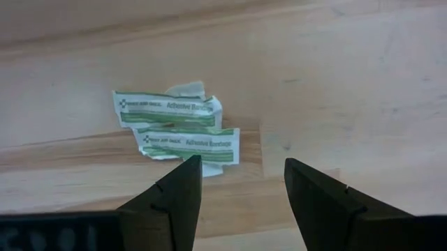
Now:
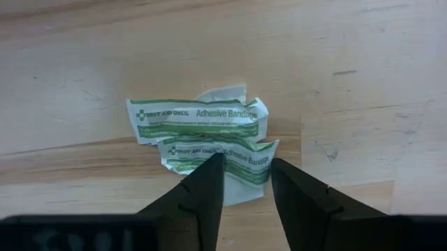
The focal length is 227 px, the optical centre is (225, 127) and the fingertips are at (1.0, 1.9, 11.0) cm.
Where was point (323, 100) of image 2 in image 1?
[273, 100]
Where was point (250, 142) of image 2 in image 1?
[209, 129]
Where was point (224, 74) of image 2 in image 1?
[188, 75]
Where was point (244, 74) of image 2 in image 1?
[205, 77]
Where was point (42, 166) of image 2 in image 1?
[52, 154]
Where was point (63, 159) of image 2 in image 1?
[68, 148]
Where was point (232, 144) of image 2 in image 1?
[194, 134]
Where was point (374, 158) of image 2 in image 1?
[321, 149]
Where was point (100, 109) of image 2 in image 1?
[94, 104]
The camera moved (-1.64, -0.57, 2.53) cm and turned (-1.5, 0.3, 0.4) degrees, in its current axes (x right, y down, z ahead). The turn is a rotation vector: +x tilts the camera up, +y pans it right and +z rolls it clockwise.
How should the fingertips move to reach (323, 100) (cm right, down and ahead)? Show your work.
In image 1: (273, 100)
Lens distortion: small
With the camera's turn undone = (273, 100) rotated by (1.5, -0.3, -0.4) degrees = (272, 94)
Shift in x = 272 - 323 = -51 px
Pixels from centre = 272 - 225 = 47 px
Depth = (focal length * move right - pixels from centre * move ahead) / shift = (227 * (-1.64) - 47 * 2.53) / (-51) = (-372.28 - 118.91) / (-51) = -491.19 / (-51) = 9.6 cm
Right of the camera = (x - centre x) * depth / focal length = (323 - 225) * 9.6 / 227 = 4.1 cm
Down from the camera = (y - centre y) * depth / focal length = (100 - 127) * 9.6 / 227 = -1.1 cm
Offset = (right, down, depth) - fingertips = (4.1, -1.1, 9.6) - (1.0, 1.9, 11.0) = (3.1, -3.0, -1.4) cm
Is that point where the fingertips would close? no
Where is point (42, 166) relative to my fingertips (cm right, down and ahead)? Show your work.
In image 1: (52, 154)
Lens distortion: small
With the camera's turn undone = (52, 154) rotated by (1.5, -0.3, -0.4) degrees = (51, 149)
Shift in y = 149 - 166 = -17 px
Pixels from centre = 149 - 127 = 22 px
Depth = (focal length * move down - pixels from centre * move ahead) / shift = (227 * (-0.57) - 22 * 2.53) / (-17) = (-129.39 - 55.66) / (-17) = -185.05 / (-17) = 10.9 cm
Right of the camera = (x - centre x) * depth / focal length = (42 - 225) * 10.9 / 227 = -8.8 cm
Down from the camera = (y - centre y) * depth / focal length = (166 - 127) * 10.9 / 227 = 1.9 cm
Offset = (right, down, depth) - fingertips = (-8.8, 1.9, 10.9) - (1.0, 1.9, 11.0) = (-9.8, 0.0, -0.1) cm
Is that point where the fingertips would close? no
